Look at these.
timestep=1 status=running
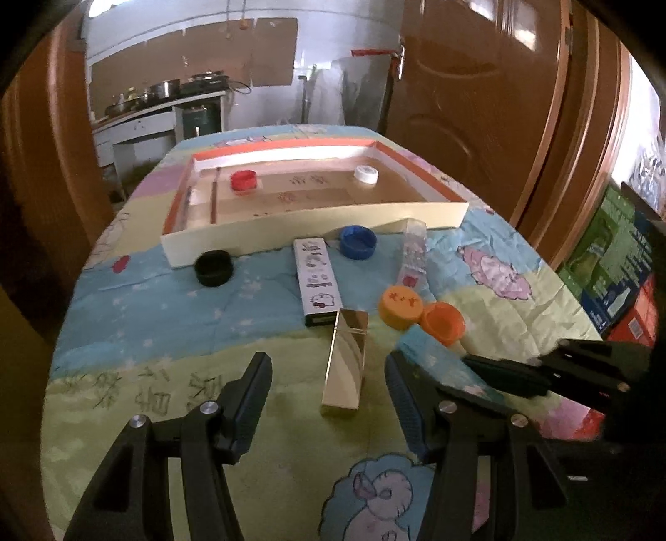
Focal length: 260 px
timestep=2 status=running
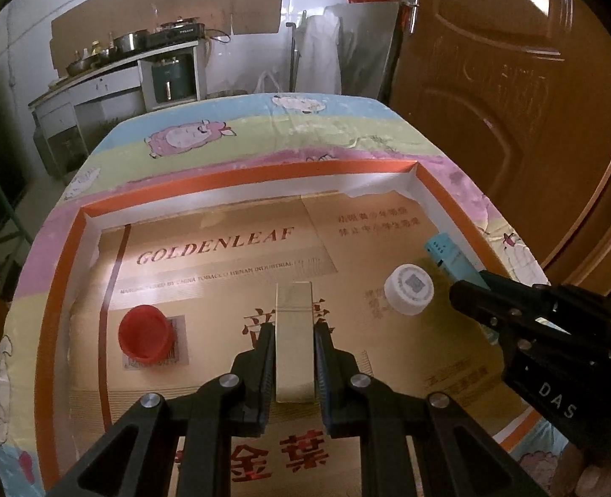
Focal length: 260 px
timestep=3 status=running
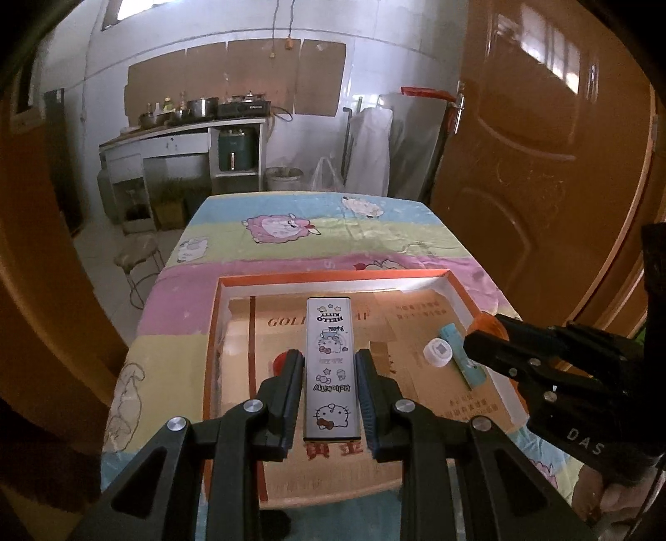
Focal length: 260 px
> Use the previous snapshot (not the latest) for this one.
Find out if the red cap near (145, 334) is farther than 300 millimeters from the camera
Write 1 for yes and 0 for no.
0
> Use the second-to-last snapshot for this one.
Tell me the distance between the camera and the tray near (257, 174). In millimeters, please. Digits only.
188
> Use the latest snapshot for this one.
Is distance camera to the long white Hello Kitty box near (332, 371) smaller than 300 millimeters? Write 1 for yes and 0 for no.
1
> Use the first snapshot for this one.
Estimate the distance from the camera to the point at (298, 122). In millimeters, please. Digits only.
1777
